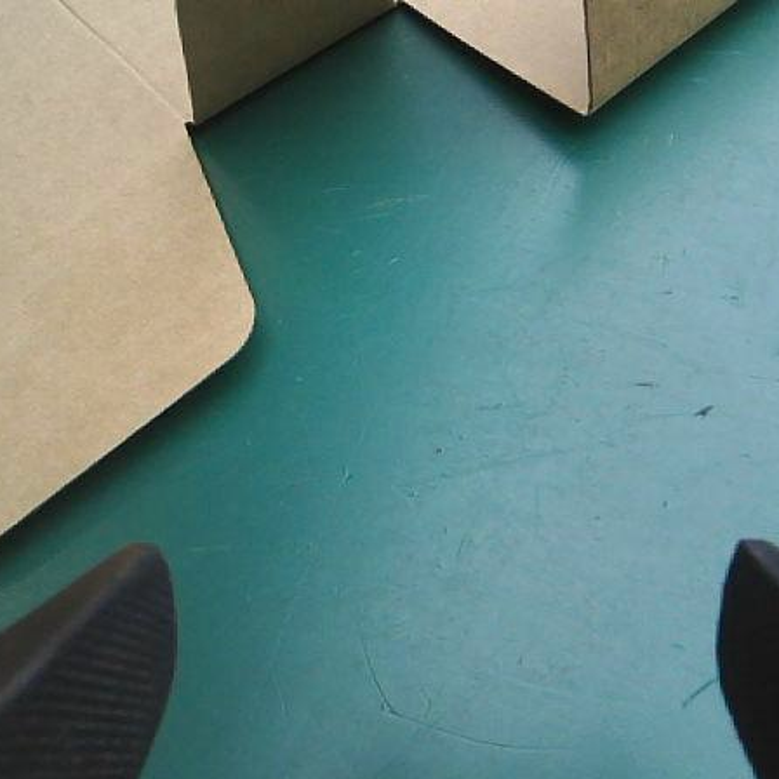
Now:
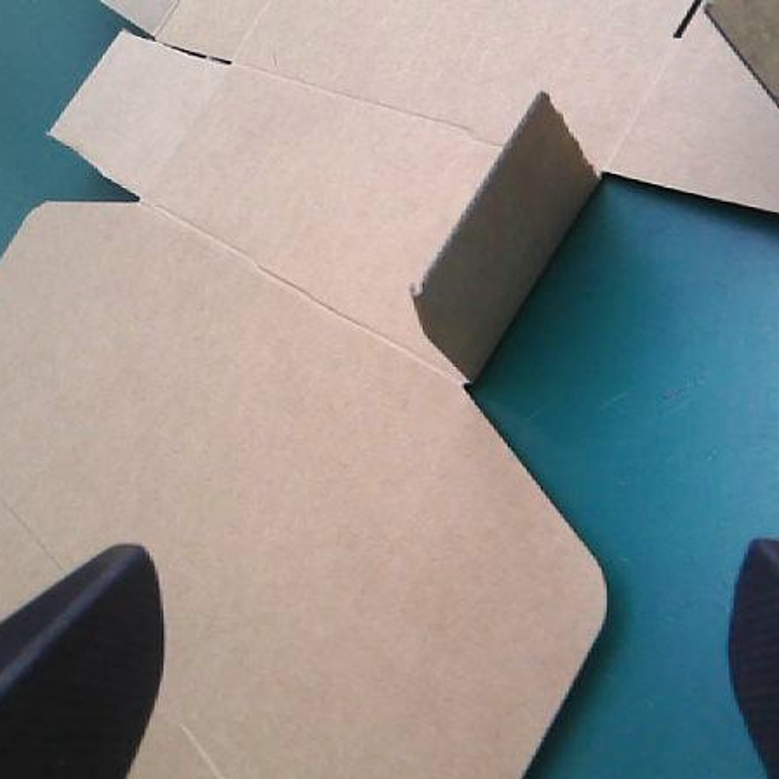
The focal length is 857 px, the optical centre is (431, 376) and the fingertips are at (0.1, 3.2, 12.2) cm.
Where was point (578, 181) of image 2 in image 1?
out of view
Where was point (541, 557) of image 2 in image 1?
[200, 287]
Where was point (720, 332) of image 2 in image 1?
[444, 167]
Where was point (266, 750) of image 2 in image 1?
out of view
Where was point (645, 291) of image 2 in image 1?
[395, 112]
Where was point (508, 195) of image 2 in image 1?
out of view
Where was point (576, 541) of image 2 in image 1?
[241, 282]
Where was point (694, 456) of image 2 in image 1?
[380, 256]
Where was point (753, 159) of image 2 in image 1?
[530, 39]
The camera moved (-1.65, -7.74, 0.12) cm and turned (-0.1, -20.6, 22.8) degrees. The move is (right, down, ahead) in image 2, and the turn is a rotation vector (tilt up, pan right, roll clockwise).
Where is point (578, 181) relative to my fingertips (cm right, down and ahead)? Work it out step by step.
In image 1: out of view, so can't triangulate
Depth by eye ≈ 32.7 cm
Right of the camera = (x - centre x) · depth / focal length = (578 - 431) · 32.7 / 857 = 5.6 cm
Down from the camera = (y - centre y) · depth / focal length = (181 - 376) · 32.7 / 857 = -7.4 cm
Offset = (right, down, depth) - fingertips = (5.6, -7.4, 32.7) - (0.1, 3.2, 12.2) = (5.5, -10.6, 20.5) cm
Would closing now pinch that exact spot? no
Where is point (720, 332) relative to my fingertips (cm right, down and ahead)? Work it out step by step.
In image 1: (444, 167)
Lens distortion: small
Corrected for the turn = (444, 167) rotated by (0.1, 20.6, -22.8) degrees = (668, 103)
Shift in y = 103 - 332 = -229 px
Pixels from centre = 103 - 376 = -273 px
Depth = (focal length · move down - pixels from centre · move ahead) / shift = (857 · (-7.74) - (-273) · 0.12) / (-229) = (-6633.18 - (-32.76)) / (-229) = -6600.42 / (-229) = 28.8 cm
Right of the camera = (x - centre x) · depth / focal length = (720 - 431) · 28.8 / 857 = 9.7 cm
Down from the camera = (y - centre y) · depth / focal length = (332 - 376) · 28.8 / 857 = -1.5 cm
Offset = (right, down, depth) - fingertips = (9.7, -1.5, 28.8) - (0.1, 3.2, 12.2) = (9.6, -4.7, 16.6) cm
Would closing now pinch that exact spot? no
